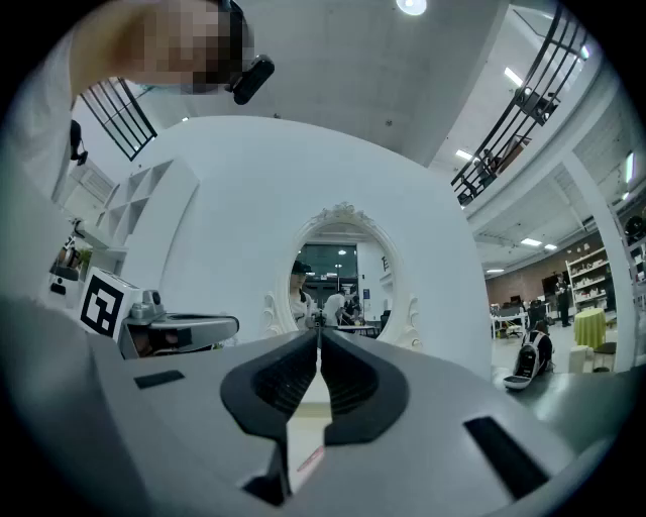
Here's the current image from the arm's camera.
[INFO] lens-to-pixel (260, 302) distance: 590 mm.
[INFO] closer to camera (pixel (313, 128) vs pixel (388, 265)): Pixel (388, 265).
[INFO] camera range to pixel (428, 161): 3585 mm.
[INFO] pixel (305, 262) compared to pixel (415, 182), nearer: Pixel (305, 262).
[INFO] direct distance pixel (260, 302)–pixel (305, 262): 258 mm.
[INFO] viewer distance to pixel (287, 283): 602 mm.
